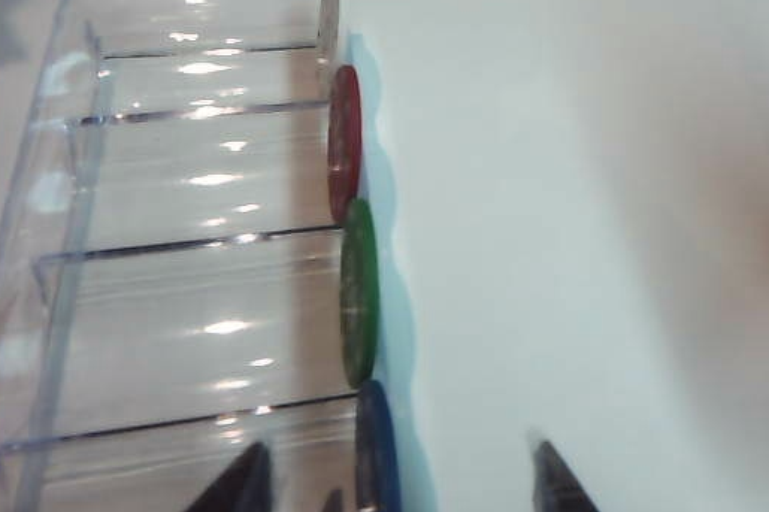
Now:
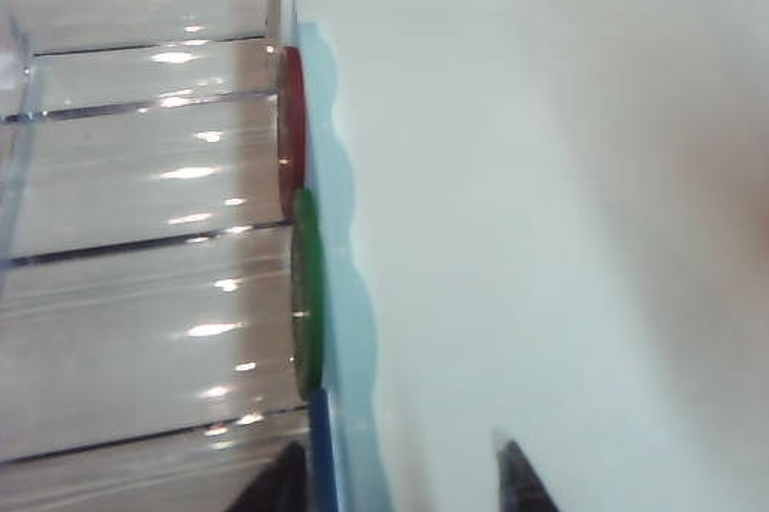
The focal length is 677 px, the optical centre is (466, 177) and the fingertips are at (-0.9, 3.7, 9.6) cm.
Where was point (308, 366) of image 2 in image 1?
[362, 357]
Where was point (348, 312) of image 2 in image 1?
[393, 309]
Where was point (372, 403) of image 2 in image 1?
[410, 393]
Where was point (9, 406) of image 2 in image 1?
[83, 385]
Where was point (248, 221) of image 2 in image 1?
[301, 223]
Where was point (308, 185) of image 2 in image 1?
[361, 195]
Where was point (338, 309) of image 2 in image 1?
[385, 307]
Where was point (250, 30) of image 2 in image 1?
[302, 41]
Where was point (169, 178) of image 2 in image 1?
[229, 180]
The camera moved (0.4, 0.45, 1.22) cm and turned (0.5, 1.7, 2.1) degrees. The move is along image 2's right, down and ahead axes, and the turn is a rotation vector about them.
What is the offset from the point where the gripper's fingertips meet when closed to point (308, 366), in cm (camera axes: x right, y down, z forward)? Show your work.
Match in image 1: (362, 357)
Lens distortion: small
Without the rotation = (362, 357) rotated by (-0.5, -1.7, -2.1) degrees = (348, 368)
Disparity in x = 348 - 308 = 40 px
Pixels from centre = 348 - 466 = -118 px
Depth = (focal length · move right - pixels from centre · move ahead) / disparity = (677 · 0.4 - (-118) · 1.22) / 40 = (270.8 - (-143.96)) / 40 = 414.76 / 40 = 10.4 cm
Right of the camera = (x - centre x) · depth / focal length = (308 - 466) · 10.4 / 677 = -2.4 cm
Down from the camera = (y - centre y) · depth / focal length = (366 - 177) · 10.4 / 677 = 2.9 cm
From the fingertips = (right, down, depth) - fingertips = (-2.4, 2.9, 10.4) - (-0.9, 3.7, 9.6) = (-1.5, -0.8, 0.8) cm
Between the fingers? maybe
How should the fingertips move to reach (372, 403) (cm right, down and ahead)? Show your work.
Match in image 1: (410, 393)
Lens distortion: small
Without the rotation = (410, 393) rotated by (-0.5, -1.7, -2.1) degrees = (398, 402)
Disparity in x = 398 - 372 = 26 px
Pixels from centre = 398 - 466 = -68 px
Depth = (focal length · move right - pixels from centre · move ahead) / disparity = (677 · 0.4 - (-68) · 1.22) / 26 = (270.8 - (-82.96)) / 26 = 353.76 / 26 = 13.6 cm
Right of the camera = (x - centre x) · depth / focal length = (372 - 466) · 13.6 / 677 = -1.9 cm
Down from the camera = (y - centre y) · depth / focal length = (403 - 177) · 13.6 / 677 = 4.5 cm
From the fingertips = (right, down, depth) - fingertips = (-1.9, 4.5, 13.6) - (-0.9, 3.7, 9.6) = (-1.0, 0.8, 4.0) cm
Between the fingers? no
